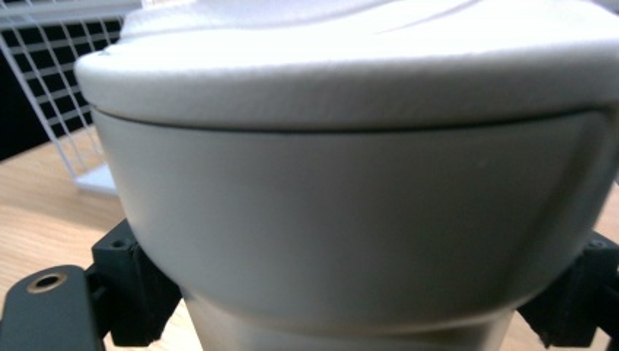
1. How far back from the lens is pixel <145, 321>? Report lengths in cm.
Judging by eye, pixel <145, 321> is 7.5 cm from the camera.
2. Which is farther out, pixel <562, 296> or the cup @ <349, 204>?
As for pixel <562, 296> and the cup @ <349, 204>, the farther away is pixel <562, 296>.
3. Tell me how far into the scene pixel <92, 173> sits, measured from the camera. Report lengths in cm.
Judging by eye, pixel <92, 173> is 45.0 cm from the camera.
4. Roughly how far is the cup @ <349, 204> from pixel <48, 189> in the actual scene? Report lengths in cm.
The cup @ <349, 204> and pixel <48, 189> sit about 53.3 cm from each other.
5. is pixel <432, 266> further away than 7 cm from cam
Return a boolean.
false
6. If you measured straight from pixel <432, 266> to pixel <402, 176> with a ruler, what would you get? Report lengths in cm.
Straight-line distance, pixel <432, 266> to pixel <402, 176>: 1.7 cm.
